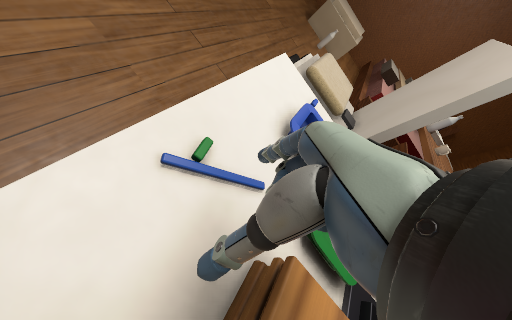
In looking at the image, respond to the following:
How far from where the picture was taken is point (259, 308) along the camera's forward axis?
17.2 cm

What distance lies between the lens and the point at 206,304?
19.0 cm

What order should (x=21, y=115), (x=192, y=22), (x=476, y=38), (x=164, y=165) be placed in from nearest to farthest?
1. (x=164, y=165)
2. (x=21, y=115)
3. (x=192, y=22)
4. (x=476, y=38)

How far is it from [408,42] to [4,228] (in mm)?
5361

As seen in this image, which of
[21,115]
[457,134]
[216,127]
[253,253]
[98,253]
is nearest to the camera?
[253,253]

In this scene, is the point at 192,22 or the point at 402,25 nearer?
the point at 192,22

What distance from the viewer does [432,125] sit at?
1.93m

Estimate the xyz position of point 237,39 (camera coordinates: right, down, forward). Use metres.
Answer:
(-0.162, -1.058, 1.766)

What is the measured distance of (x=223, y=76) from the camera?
4.833ft

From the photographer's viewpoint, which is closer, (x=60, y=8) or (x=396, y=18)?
(x=60, y=8)

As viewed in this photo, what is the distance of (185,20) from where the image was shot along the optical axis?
142.6 cm

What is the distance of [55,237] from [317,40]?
3870mm

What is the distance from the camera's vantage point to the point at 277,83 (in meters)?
0.42

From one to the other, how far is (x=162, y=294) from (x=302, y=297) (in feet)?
0.39

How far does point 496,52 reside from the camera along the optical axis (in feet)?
2.48

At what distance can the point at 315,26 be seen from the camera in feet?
10.78

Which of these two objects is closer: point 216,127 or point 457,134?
point 216,127

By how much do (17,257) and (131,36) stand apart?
1332mm

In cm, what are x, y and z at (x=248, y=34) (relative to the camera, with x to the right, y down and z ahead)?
(-7.2, -119.7, 191.9)

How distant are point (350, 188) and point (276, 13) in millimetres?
3122

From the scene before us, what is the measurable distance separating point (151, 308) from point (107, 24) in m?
1.38

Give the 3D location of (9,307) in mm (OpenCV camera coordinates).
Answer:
(-149, 89, 121)

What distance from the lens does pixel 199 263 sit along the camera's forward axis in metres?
0.12
